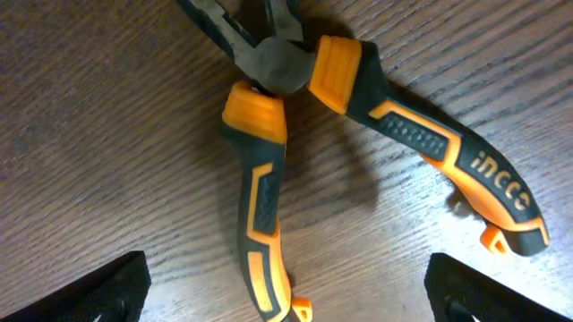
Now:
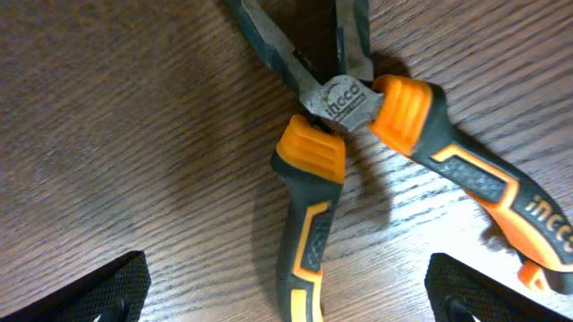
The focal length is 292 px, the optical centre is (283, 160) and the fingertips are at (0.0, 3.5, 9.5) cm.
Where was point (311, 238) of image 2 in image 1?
[260, 200]
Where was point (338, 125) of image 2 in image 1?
[277, 88]
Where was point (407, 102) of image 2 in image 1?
[336, 59]
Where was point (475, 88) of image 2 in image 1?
[422, 49]
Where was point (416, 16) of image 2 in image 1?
out of view
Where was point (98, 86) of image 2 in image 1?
[60, 63]
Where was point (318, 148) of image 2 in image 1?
[256, 109]
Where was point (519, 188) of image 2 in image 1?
[462, 144]
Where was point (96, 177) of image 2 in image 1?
[67, 151]
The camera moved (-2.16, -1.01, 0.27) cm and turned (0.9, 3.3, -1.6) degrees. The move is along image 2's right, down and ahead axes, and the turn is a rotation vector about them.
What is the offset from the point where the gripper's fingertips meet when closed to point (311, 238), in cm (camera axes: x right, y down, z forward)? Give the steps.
Same point in image 1: (260, 200)
Lens distortion: small
With the camera's turn undone = (260, 200) rotated by (-0.9, -3.3, 1.6) degrees = (242, 204)
Shift in x = 242 - 311 = -69 px
Pixels from centre = 242 - 283 = -41 px
Depth = (focal length · move right - pixels from centre · move ahead) / shift = (292 · (-2.16) - (-41) · 0.27) / (-69) = (-630.72 - (-11.07)) / (-69) = -619.65 / (-69) = 9.0 cm
Right of the camera = (x - centre x) · depth / focal length = (311 - 283) · 9.0 / 292 = 0.9 cm
Down from the camera = (y - centre y) · depth / focal length = (238 - 160) · 9.0 / 292 = 2.4 cm
From the fingertips = (right, down, depth) - fingertips = (0.9, 2.4, 9.0) - (0.0, 3.5, 9.5) = (0.9, -1.1, -0.5) cm
Between the fingers? maybe
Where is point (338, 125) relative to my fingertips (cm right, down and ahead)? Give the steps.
Same point in image 1: (277, 88)
Lens distortion: small
With the camera's turn undone = (277, 88) rotated by (-0.9, -3.3, 1.6) degrees = (262, 92)
Shift in x = 262 - 338 = -76 px
Pixels from centre = 262 - 283 = -21 px
Depth = (focal length · move right - pixels from centre · move ahead) / shift = (292 · (-2.16) - (-21) · 0.27) / (-76) = (-630.72 - (-5.67)) / (-76) = -625.05 / (-76) = 8.2 cm
Right of the camera = (x - centre x) · depth / focal length = (338 - 283) · 8.2 / 292 = 1.5 cm
Down from the camera = (y - centre y) · depth / focal length = (125 - 160) · 8.2 / 292 = -1.0 cm
From the fingertips = (right, down, depth) - fingertips = (1.5, -1.0, 8.2) - (0.0, 3.5, 9.5) = (1.5, -4.5, -1.3) cm
Between the fingers? no
